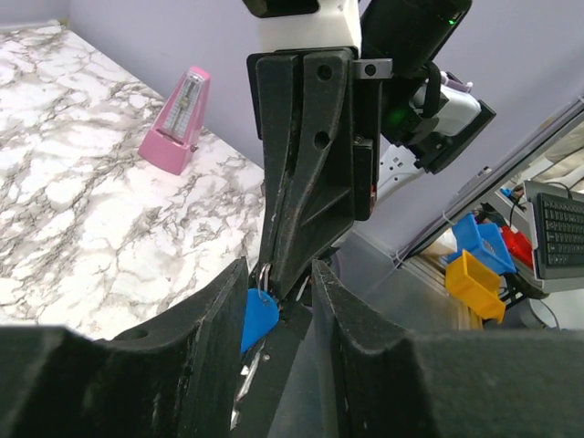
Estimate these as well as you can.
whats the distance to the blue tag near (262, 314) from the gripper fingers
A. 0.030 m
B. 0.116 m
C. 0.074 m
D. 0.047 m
A
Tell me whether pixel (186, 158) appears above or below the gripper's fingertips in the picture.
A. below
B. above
B
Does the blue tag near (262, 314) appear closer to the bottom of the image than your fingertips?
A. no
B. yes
B
